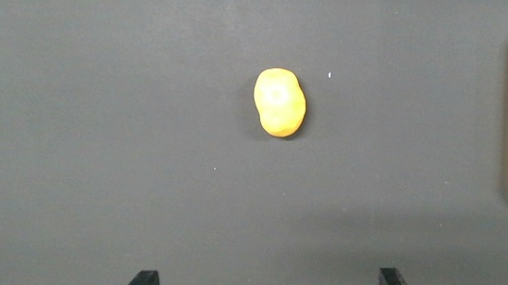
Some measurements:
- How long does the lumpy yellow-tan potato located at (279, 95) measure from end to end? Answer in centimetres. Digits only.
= 9.5
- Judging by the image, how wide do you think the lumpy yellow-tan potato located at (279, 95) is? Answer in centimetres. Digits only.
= 6.3
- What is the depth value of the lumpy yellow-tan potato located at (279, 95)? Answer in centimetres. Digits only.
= 49.3
